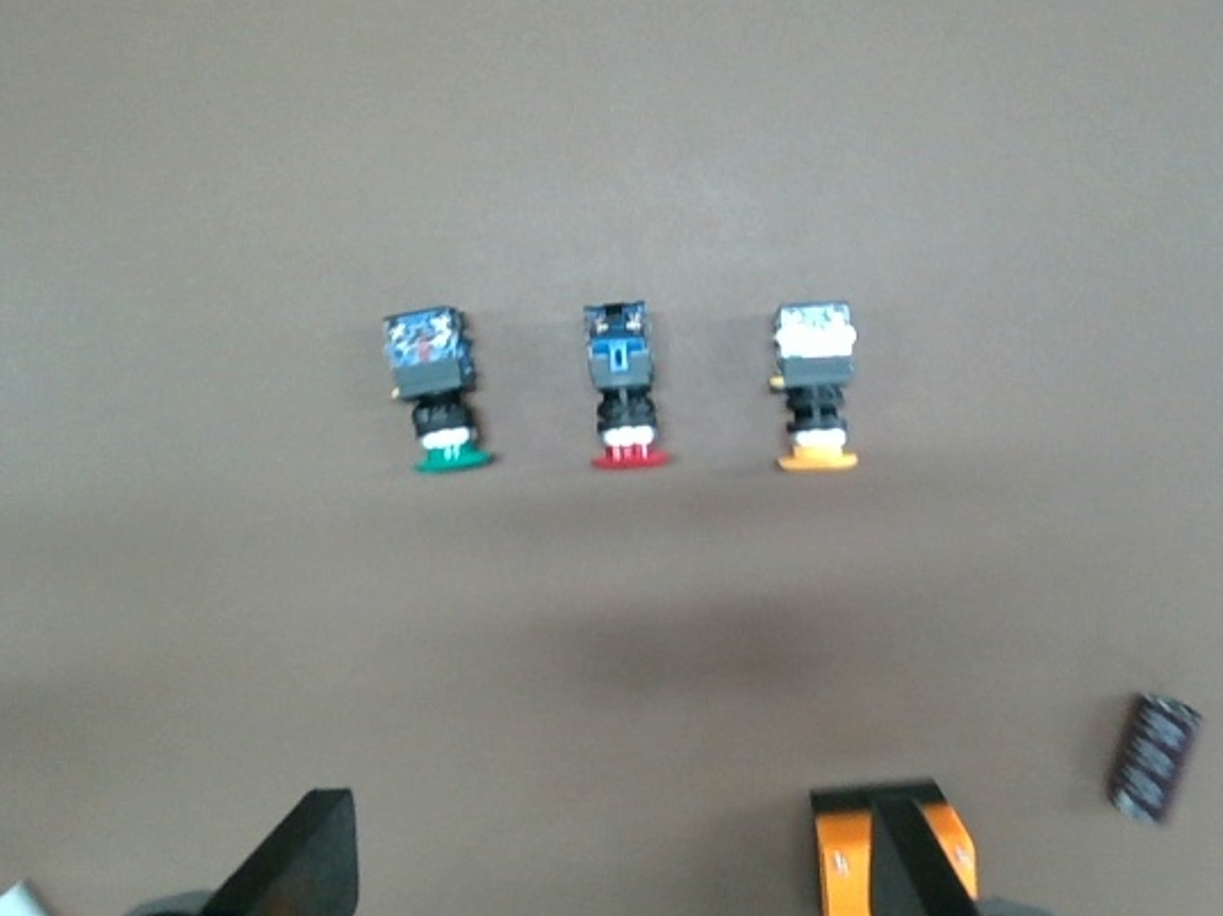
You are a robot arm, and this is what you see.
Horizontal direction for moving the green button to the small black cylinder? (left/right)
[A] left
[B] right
[B] right
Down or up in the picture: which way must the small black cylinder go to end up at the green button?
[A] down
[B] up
[B] up
